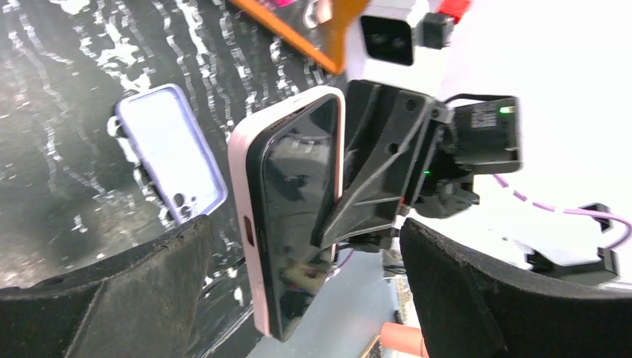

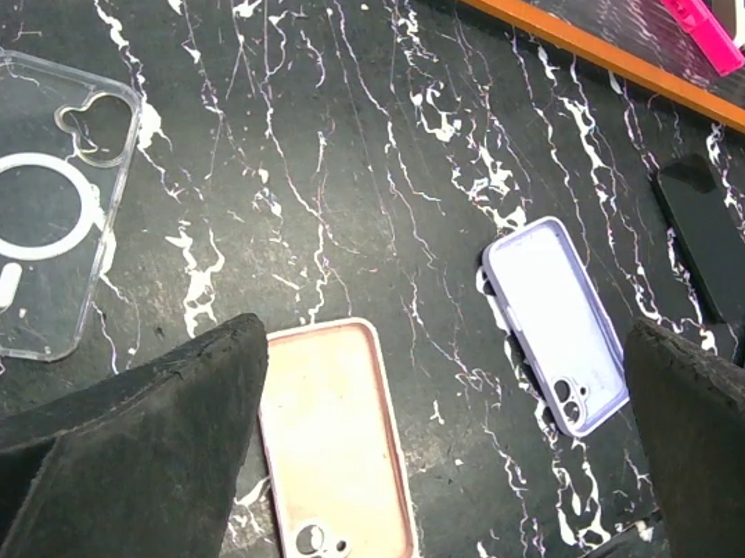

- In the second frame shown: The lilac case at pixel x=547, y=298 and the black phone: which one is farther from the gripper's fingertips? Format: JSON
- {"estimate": "black phone"}
